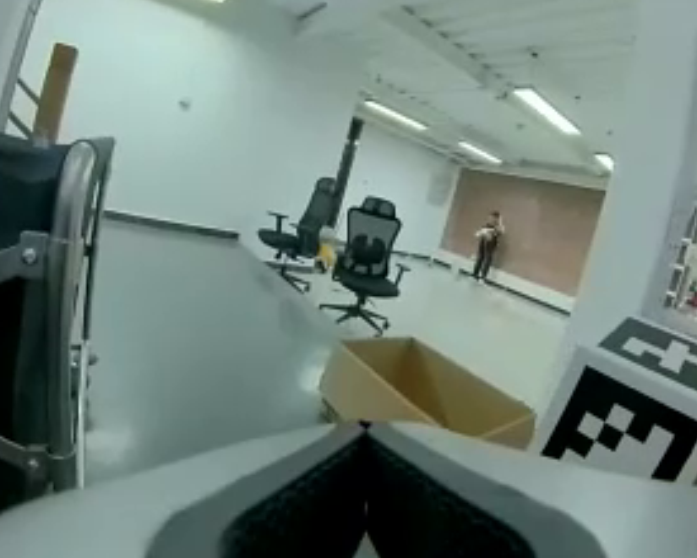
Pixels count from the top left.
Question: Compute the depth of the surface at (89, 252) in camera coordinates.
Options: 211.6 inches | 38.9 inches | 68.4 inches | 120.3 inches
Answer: 38.9 inches

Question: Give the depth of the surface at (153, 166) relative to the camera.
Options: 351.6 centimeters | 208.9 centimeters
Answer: 351.6 centimeters

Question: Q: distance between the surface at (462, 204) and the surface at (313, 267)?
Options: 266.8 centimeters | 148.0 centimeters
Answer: 266.8 centimeters

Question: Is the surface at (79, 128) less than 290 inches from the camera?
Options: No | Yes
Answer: Yes

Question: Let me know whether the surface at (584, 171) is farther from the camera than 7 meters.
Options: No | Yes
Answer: No

